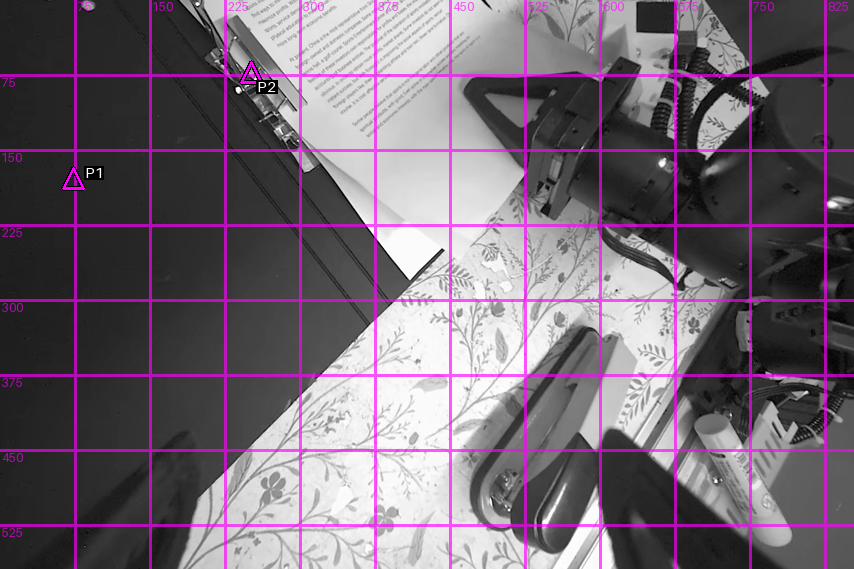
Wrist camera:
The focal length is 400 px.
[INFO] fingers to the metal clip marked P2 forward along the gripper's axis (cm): 23.7
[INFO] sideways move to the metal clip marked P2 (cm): 9.9 left
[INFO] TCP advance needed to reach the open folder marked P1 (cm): 16.5
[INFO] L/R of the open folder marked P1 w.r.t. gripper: left
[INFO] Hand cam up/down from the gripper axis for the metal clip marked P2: up
